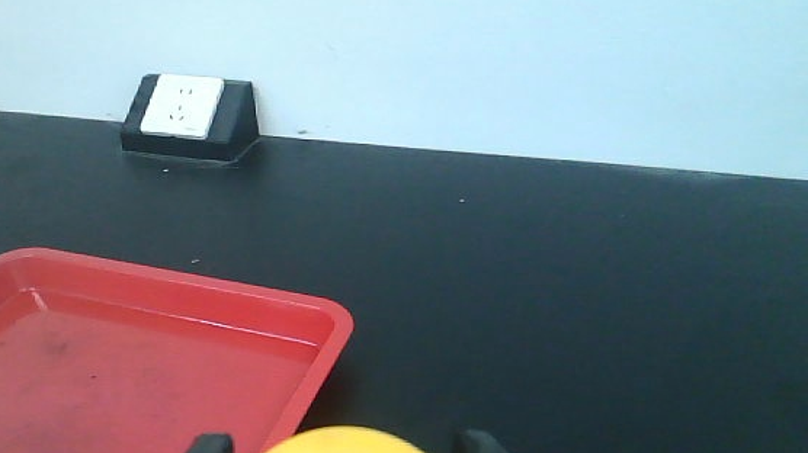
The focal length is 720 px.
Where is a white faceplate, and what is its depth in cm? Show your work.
Position in the image: (183, 112)
Opposite edges: (149, 103), (216, 109)
Size in the image = sqrt((216 - 149)^2 + (109 - 103)^2) = 67 px
Physical size ≈ 8.7 cm
Depth = focal length * physical size / size in the image = 720 * 8.7 / 67 = 93.5 cm
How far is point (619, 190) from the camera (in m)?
0.763
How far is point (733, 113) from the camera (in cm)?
75.7
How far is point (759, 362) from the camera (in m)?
0.532
